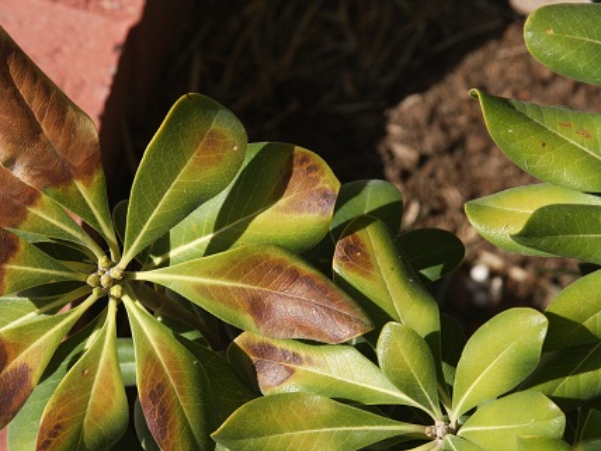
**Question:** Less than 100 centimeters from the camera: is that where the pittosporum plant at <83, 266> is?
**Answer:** yes

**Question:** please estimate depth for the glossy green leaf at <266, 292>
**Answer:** 58.3 centimeters

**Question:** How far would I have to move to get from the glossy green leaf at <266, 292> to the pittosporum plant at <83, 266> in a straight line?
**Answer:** 8.7 centimeters

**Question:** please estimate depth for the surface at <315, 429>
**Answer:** 58.6 centimeters

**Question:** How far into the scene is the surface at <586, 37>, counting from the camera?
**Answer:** 59.4 centimeters

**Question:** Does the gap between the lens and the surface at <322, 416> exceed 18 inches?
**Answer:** yes

